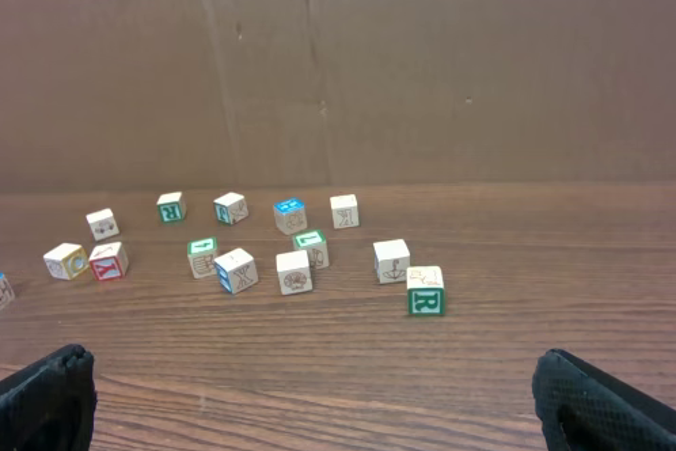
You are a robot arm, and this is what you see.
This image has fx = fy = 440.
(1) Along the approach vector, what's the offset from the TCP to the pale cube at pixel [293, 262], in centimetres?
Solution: 28.3
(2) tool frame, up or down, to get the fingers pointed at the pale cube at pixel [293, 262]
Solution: down
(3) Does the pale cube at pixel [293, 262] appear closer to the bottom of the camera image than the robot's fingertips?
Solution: no
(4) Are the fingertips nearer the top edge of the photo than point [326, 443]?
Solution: yes
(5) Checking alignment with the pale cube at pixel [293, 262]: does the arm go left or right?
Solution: left
